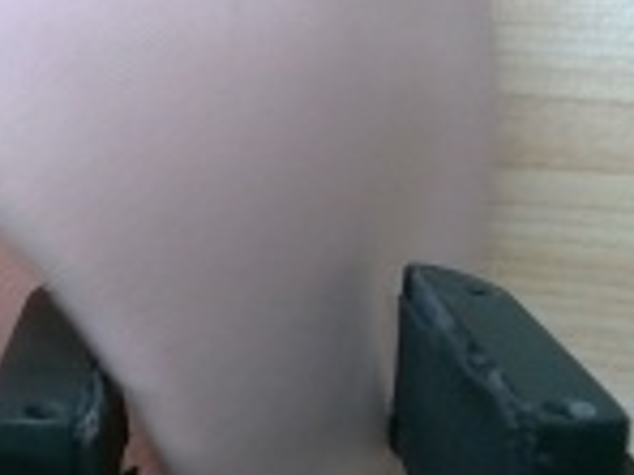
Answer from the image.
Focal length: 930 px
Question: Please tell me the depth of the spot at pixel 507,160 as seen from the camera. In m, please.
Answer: 0.155 m

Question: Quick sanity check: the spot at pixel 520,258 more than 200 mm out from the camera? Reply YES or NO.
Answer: NO

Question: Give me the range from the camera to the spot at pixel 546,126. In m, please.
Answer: 0.158 m

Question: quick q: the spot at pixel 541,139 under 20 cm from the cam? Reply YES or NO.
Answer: YES

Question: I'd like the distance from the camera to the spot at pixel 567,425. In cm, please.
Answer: 7.0 cm

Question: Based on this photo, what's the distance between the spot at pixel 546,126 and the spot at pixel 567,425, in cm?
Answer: 9.5 cm

